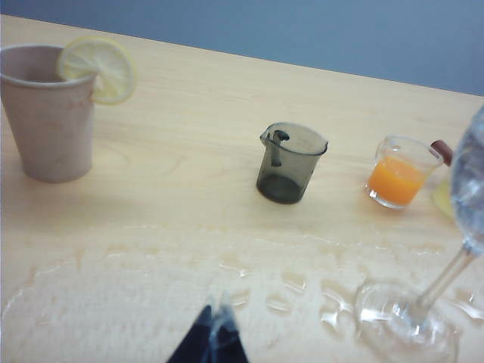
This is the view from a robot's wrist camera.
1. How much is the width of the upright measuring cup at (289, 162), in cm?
5.0 cm
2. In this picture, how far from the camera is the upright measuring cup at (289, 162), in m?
0.306 m
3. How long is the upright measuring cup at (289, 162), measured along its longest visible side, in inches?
3.2 in
